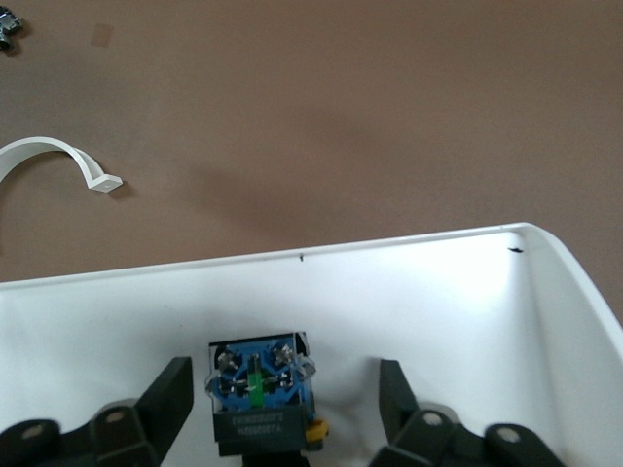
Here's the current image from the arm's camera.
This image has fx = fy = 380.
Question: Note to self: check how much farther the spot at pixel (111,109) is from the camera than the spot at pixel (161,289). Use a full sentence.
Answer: Subtracting the depth of the spot at pixel (161,289) from that of the spot at pixel (111,109) gives 26.2 cm.

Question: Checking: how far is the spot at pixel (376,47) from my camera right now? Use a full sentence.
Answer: From where the picture was taken, the spot at pixel (376,47) is about 40.9 cm away.

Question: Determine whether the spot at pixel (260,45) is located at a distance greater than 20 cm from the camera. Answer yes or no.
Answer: yes

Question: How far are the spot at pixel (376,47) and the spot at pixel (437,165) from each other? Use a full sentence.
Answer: The estimated distance from the spot at pixel (437,165) to the spot at pixel (376,47) is 14.9 cm.

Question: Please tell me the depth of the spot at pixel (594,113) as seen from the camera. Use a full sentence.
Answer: The distance between the lens and the spot at pixel (594,113) is 36.9 cm.

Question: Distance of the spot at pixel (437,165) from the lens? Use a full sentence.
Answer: The distance between the lens and the spot at pixel (437,165) is 38.1 cm.

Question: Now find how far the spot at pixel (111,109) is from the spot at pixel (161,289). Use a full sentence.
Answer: The estimated distance from the spot at pixel (111,109) to the spot at pixel (161,289) is 35.6 cm.

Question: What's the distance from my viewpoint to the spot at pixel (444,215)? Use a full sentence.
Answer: The scene depth at the spot at pixel (444,215) is 37.3 cm.

